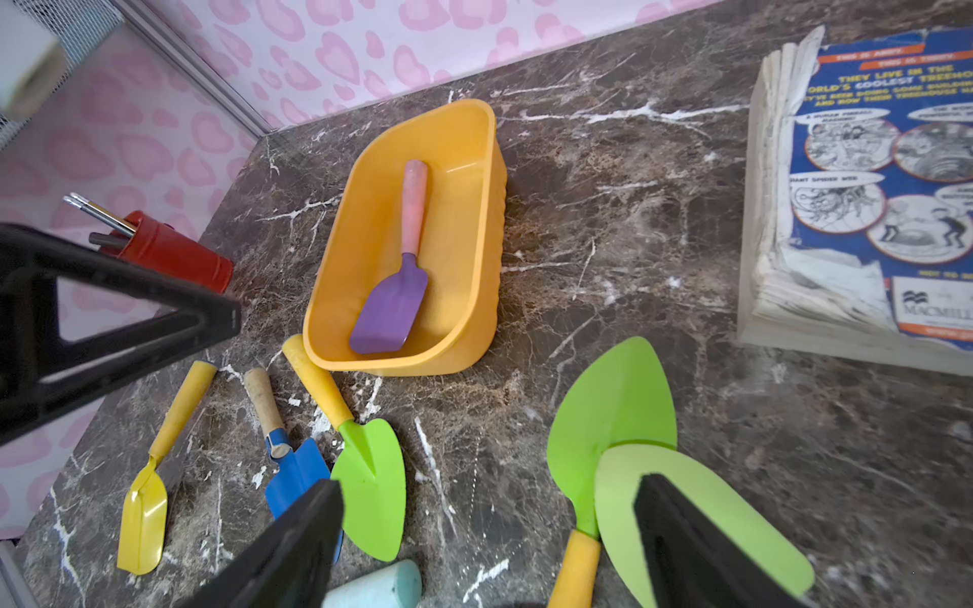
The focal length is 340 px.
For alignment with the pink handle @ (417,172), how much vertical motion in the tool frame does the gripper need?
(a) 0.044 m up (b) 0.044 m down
a
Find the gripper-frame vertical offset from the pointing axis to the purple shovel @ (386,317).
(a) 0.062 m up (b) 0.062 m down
b
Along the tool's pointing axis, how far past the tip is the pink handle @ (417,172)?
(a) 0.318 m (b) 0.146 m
a
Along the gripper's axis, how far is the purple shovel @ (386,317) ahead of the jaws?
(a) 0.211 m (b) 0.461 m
a
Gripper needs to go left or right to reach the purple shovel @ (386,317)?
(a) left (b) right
a
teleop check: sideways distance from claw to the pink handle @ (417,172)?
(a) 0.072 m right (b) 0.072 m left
b
